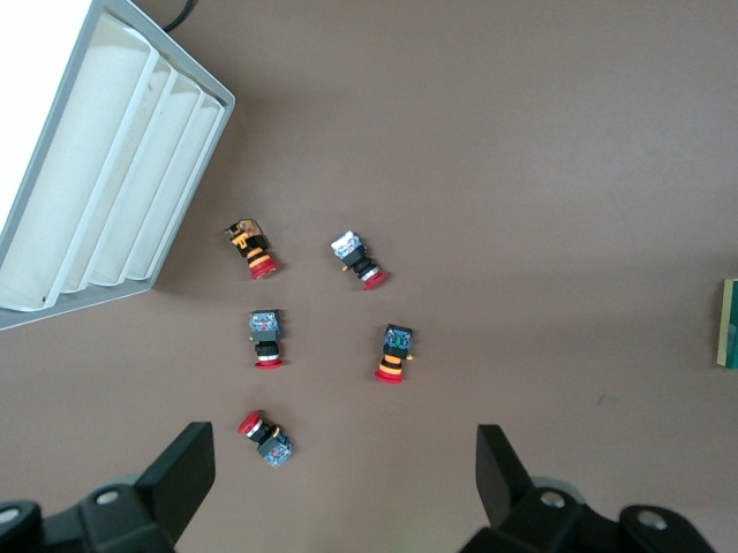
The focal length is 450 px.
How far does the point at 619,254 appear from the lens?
60.7 cm

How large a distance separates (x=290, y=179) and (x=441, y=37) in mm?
269

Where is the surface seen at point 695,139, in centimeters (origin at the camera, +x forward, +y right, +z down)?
(58.7, 42.9, -18.8)

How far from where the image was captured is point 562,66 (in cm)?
57.7

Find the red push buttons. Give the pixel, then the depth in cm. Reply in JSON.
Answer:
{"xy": [250, 423], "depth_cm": 61.7}

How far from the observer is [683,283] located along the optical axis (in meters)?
0.611

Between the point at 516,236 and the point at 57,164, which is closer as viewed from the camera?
the point at 57,164

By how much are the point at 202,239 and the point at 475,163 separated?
1.258 ft

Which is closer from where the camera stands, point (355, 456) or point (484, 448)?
point (484, 448)

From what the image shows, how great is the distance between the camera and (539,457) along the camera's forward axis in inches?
25.32

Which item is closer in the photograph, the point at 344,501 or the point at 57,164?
the point at 57,164

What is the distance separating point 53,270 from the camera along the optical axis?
0.398 meters

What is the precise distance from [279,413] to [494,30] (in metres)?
0.593

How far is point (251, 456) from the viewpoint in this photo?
647 millimetres

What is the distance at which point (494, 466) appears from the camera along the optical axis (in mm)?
127

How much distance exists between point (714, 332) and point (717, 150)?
0.248 meters

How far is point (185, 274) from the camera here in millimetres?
616

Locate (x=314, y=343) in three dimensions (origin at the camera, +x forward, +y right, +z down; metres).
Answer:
(0.626, -0.082, 0.087)
